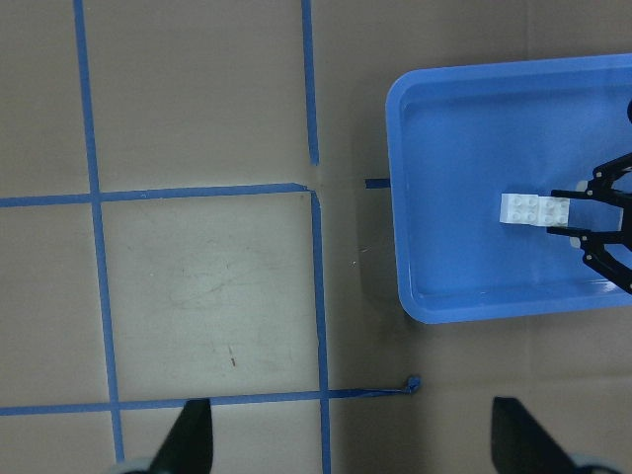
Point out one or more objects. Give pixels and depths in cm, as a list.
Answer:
- tray [445, 149]: 50.5 cm

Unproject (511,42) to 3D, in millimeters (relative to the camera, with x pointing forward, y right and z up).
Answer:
(496, 208, 211)

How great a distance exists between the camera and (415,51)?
0.495 meters

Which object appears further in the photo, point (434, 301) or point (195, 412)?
point (434, 301)

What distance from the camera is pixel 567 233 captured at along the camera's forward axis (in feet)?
1.555

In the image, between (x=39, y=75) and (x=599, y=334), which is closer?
(x=39, y=75)

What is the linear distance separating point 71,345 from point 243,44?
0.385 m

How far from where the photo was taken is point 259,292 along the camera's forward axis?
1.692 ft

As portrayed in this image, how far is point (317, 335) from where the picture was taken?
0.522 m

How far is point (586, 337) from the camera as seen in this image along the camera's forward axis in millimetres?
530

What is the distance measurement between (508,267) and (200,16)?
1.430ft

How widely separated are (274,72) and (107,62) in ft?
0.586

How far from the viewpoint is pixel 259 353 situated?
0.522m

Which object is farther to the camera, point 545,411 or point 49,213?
point 545,411

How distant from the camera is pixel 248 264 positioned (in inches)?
20.17

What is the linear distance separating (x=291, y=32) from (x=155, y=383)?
42.0 cm

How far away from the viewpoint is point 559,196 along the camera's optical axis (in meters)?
0.491

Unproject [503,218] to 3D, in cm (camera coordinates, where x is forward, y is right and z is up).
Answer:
(50.3, 20.1, 1.9)
